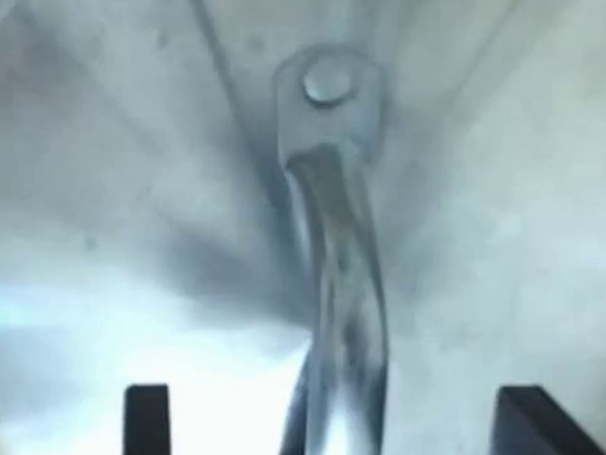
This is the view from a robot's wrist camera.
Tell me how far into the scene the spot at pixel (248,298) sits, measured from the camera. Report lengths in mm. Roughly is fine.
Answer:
210 mm
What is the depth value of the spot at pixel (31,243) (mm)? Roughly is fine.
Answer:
204 mm
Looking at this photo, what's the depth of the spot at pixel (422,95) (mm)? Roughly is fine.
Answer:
203 mm
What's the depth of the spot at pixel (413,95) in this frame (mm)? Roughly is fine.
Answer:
203 mm
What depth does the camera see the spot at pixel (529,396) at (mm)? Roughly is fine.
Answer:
164 mm
